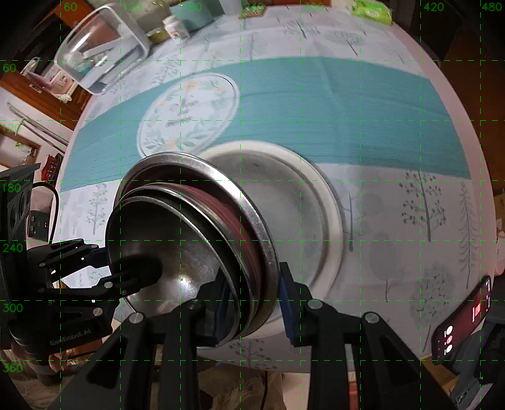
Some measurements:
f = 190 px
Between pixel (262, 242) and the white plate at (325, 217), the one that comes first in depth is pixel (262, 242).
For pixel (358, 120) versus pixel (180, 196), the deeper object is pixel (358, 120).
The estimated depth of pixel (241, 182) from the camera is 206 mm.
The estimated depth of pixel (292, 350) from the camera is 181 mm.
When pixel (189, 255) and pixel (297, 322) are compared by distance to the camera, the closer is pixel (297, 322).
